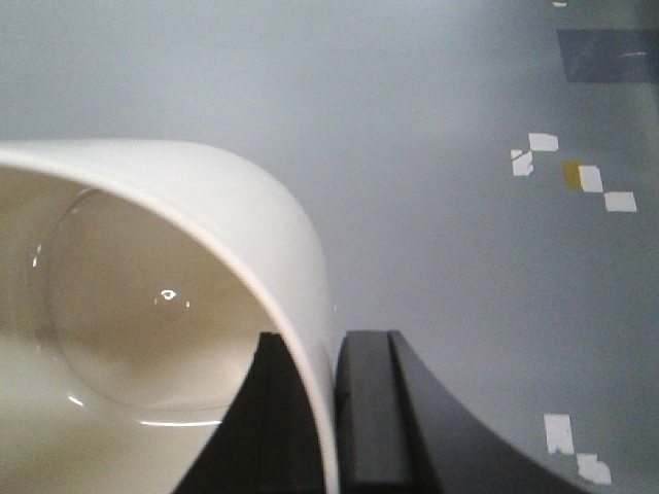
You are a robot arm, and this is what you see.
Tell me whether pixel [195, 371] is closer to the camera than the spot located at [238, 197]. (yes/no)
no
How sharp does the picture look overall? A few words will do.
Rather soft and slightly blurry
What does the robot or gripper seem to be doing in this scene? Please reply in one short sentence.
It seems to be handling a smooth, white, hollow object with a rounded rim.
Guess how far pixel [387, 287] is from the lens.
I'd say 1.151 metres.
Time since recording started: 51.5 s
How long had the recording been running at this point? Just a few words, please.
51.5 seconds
I'd like the distance from the camera to pixel [424, 419].
About 0.080 metres.
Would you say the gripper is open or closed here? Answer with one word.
Closed
